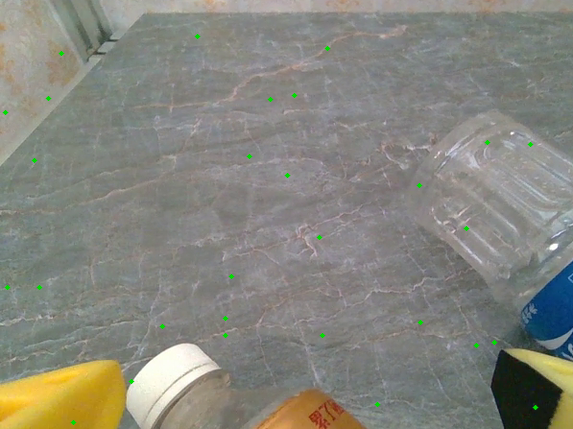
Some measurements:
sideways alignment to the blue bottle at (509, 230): 8.0 cm to the right
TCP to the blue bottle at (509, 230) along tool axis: 6.7 cm
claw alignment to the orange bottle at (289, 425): 0.4 cm to the left and 1.3 cm down
